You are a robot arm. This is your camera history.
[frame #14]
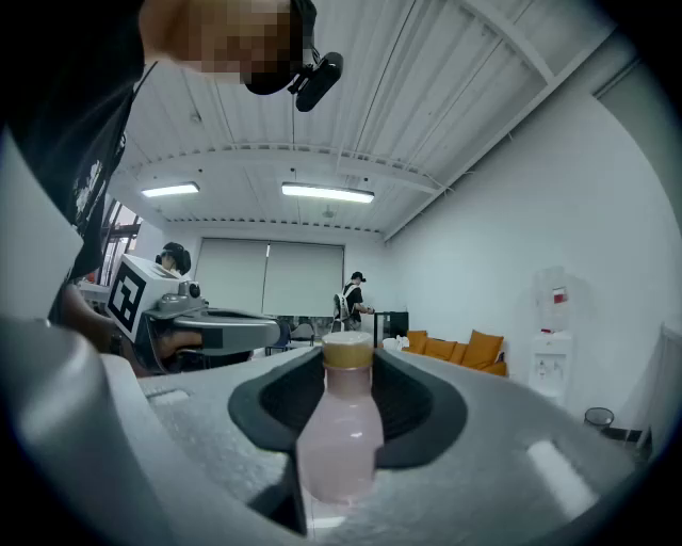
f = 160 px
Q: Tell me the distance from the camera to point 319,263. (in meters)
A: 4.03 metres or so.
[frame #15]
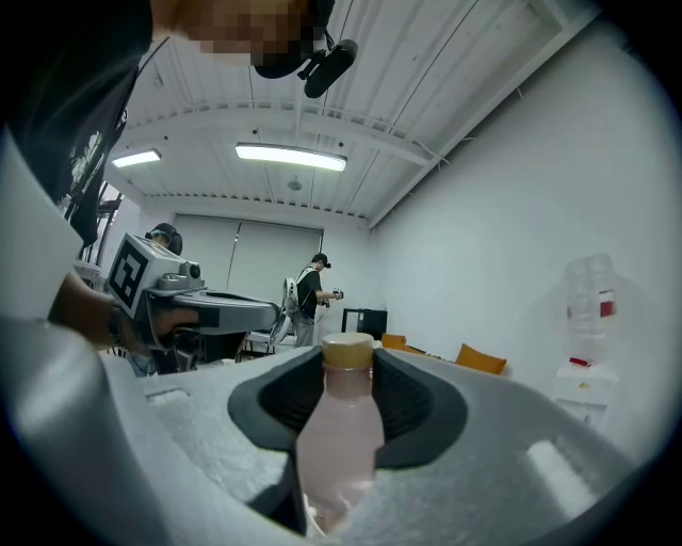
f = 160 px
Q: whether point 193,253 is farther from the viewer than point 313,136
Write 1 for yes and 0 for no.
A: 1
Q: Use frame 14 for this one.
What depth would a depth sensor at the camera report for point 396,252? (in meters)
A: Around 3.76 metres.
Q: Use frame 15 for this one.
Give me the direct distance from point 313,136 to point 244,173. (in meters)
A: Estimated: 1.46 metres.
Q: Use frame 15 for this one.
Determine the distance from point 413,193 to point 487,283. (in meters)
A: The distance is about 1.81 metres.
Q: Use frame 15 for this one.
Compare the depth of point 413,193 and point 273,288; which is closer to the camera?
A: Point 413,193.
